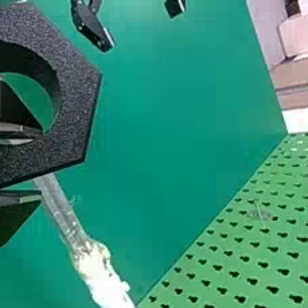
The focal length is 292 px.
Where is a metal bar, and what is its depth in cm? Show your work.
Position in the image: (63, 215)
Edge pixels: (71, 260), (100, 244)
Apparent size = √((100 − 71)² + (260 − 244)²) = 33 px
Actual size ≈ 3.6 cm
Depth = focal length × actual size / apparent size = 292 × 3.6 / 33 = 31.9 cm
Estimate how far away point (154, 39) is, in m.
0.752
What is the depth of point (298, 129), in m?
1.386
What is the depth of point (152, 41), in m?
0.751
